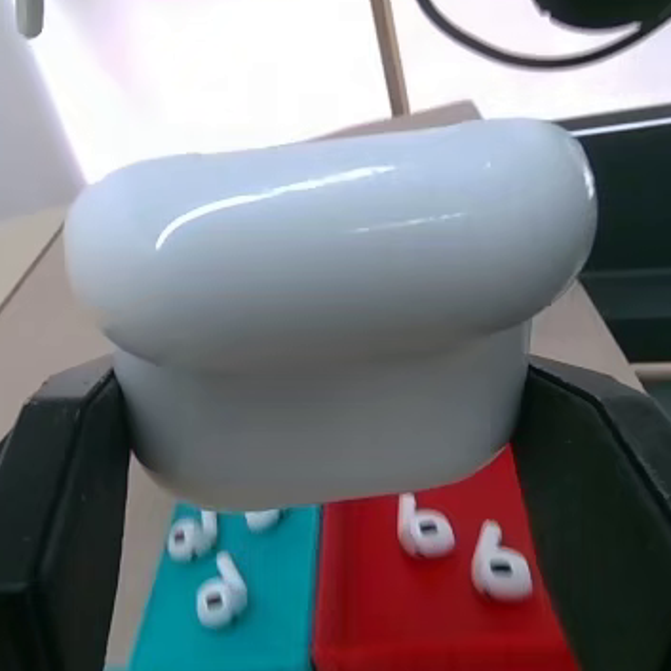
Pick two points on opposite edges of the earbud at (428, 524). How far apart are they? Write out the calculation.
Real size ≈ 1.7 cm
Endpoints: (398, 524), (449, 524)
Size in the image = 449 - 398 = 51 px
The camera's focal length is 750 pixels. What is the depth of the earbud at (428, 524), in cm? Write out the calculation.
Depth = focal length · real size / size in the image = 750 · 1.7 / 51 = 25.0 cm
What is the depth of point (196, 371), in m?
0.078
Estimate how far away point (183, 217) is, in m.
0.070
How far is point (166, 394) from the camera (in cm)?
8.6
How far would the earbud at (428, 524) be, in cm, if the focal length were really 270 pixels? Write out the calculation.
Depth = focal length · real size / size in the image = 270 · 1.7 / 51 = 9.0 cm
